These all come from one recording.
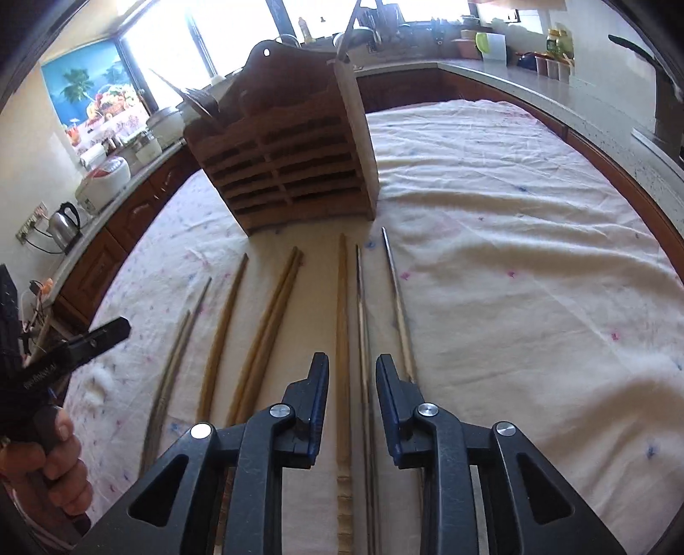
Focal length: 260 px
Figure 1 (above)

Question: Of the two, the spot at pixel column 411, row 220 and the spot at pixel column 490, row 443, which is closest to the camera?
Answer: spot at pixel column 490, row 443

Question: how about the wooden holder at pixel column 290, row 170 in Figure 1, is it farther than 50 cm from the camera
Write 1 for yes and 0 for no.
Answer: 0

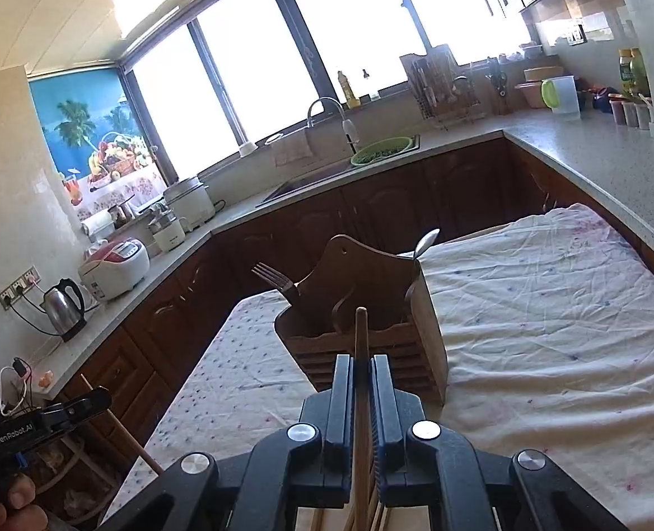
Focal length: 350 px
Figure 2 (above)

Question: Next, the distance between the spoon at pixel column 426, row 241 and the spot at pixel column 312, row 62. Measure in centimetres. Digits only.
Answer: 194.3

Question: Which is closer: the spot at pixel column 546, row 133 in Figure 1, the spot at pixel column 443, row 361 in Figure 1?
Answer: spot at pixel column 443, row 361 in Figure 1

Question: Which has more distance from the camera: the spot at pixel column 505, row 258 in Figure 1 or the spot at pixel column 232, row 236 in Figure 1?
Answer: spot at pixel column 232, row 236 in Figure 1

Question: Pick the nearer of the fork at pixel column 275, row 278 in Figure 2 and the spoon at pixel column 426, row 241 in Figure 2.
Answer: spoon

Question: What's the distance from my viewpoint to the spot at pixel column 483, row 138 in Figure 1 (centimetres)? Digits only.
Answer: 28.1

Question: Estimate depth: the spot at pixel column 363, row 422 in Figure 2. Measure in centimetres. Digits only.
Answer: 11.6

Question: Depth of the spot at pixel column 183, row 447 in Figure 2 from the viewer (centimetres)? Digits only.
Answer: 42.4

